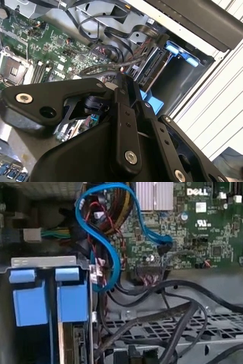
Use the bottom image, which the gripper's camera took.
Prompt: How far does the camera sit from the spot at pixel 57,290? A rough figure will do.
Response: 204 mm

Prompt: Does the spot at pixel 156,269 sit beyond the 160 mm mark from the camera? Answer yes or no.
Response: yes

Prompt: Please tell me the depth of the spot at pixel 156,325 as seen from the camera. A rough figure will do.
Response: 336 mm

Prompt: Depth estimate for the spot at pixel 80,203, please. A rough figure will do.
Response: 237 mm

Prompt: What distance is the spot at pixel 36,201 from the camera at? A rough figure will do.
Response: 314 mm

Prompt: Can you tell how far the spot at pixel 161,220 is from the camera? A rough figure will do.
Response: 349 mm

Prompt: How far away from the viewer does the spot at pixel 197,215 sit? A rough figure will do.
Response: 357 mm

